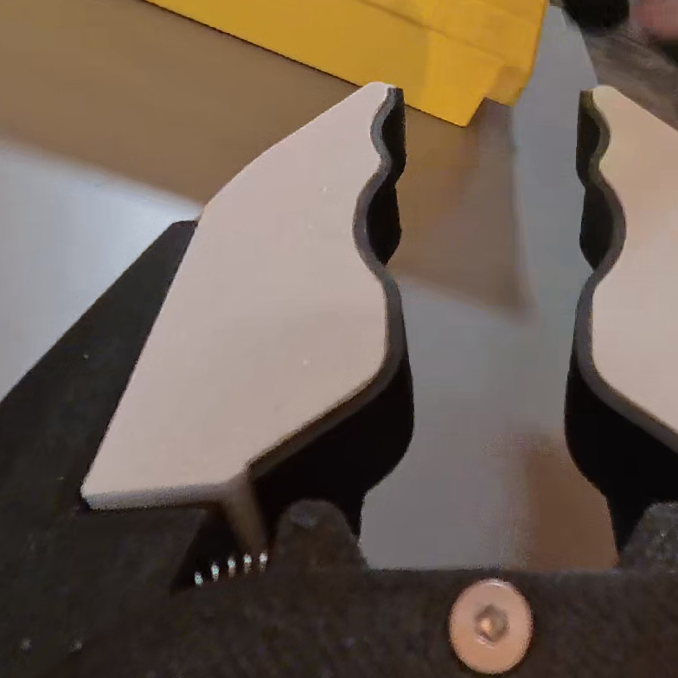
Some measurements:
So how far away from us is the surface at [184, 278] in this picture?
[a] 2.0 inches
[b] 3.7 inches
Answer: [b] 3.7 inches
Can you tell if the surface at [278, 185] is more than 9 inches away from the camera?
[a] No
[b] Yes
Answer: [a] No
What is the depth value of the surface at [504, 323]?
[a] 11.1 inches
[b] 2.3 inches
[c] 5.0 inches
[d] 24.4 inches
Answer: [a] 11.1 inches
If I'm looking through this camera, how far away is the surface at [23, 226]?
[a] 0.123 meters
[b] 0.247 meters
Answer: [b] 0.247 meters
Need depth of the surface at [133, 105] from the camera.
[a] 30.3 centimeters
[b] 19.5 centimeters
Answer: [a] 30.3 centimeters
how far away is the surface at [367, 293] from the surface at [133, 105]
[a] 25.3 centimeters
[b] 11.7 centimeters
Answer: [a] 25.3 centimeters
